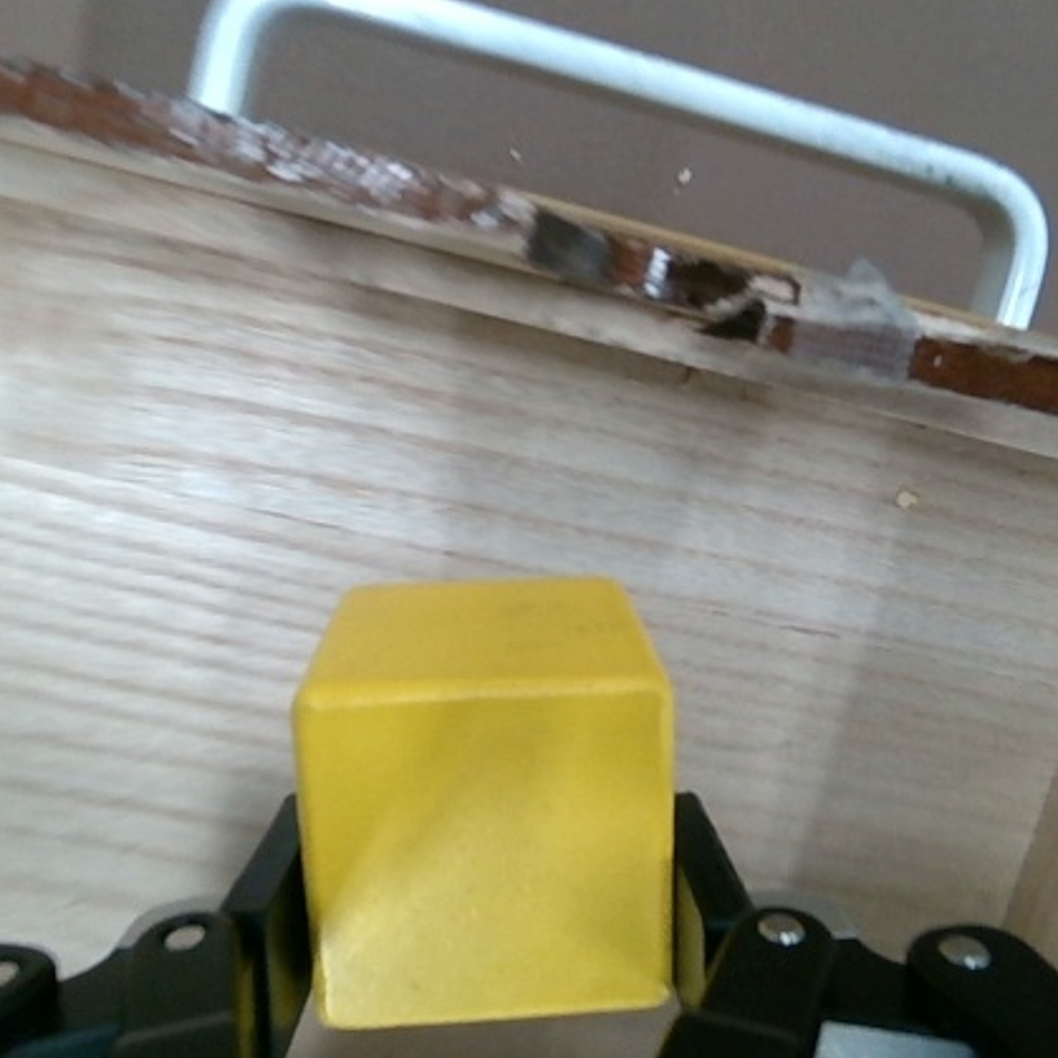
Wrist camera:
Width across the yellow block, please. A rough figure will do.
approximately 5 cm
